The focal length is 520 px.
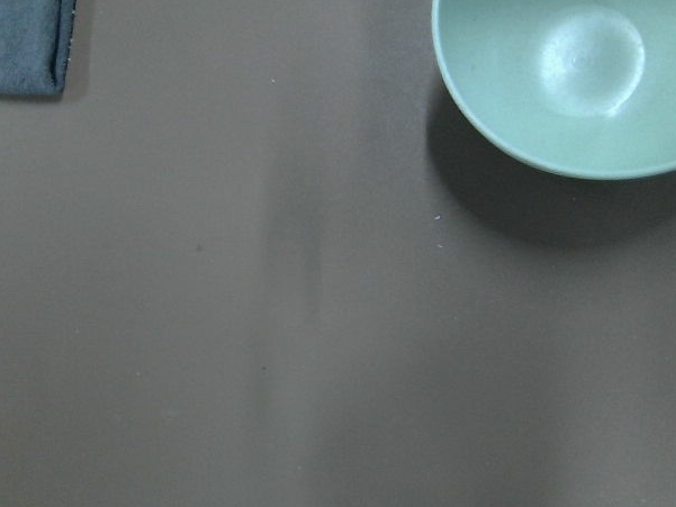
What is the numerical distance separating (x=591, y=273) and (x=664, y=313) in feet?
0.12

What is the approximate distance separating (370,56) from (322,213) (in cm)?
8.6

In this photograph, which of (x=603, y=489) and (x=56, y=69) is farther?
(x=56, y=69)

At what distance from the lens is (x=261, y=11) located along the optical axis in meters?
0.29

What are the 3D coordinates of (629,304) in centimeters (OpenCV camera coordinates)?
(13.4, 2.3, 23.8)

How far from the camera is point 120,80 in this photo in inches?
12.22

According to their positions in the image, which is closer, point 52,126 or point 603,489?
point 603,489

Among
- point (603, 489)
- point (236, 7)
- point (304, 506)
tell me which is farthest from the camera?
point (236, 7)

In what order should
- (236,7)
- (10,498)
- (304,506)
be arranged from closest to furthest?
1. (304,506)
2. (236,7)
3. (10,498)

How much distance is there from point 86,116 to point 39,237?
3.13 inches

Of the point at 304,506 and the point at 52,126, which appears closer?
the point at 304,506

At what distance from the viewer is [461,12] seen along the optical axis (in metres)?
0.22

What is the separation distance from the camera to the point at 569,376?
243mm

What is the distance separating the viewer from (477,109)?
21.6 centimetres

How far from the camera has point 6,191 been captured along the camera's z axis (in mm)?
327

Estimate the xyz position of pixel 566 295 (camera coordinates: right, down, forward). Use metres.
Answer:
(0.108, 0.020, 0.245)

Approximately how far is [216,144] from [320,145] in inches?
2.39

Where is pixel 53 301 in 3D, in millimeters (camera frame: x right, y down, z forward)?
(-172, 29, 315)

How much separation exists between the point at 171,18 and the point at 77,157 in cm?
10.0

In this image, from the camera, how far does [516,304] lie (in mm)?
250

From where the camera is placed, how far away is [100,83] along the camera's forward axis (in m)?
0.31

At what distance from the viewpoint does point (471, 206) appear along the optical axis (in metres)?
0.26

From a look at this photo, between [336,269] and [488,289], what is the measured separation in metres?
0.08
